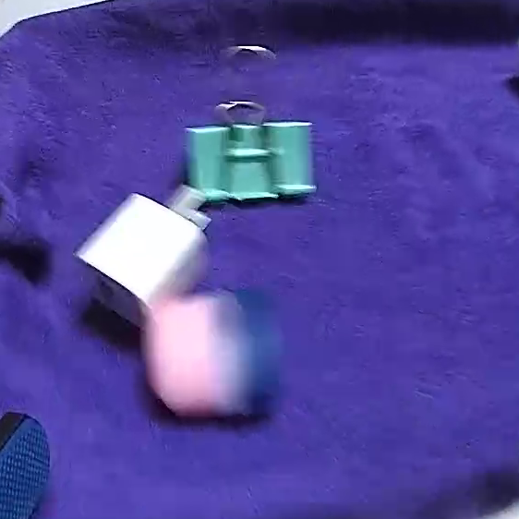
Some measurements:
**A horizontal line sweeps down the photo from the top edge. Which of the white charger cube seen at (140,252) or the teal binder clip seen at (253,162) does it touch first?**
the teal binder clip

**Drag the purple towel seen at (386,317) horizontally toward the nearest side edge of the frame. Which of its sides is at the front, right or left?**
right

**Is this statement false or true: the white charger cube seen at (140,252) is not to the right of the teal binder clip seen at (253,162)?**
true

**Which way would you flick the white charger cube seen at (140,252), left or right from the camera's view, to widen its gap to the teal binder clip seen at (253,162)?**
left

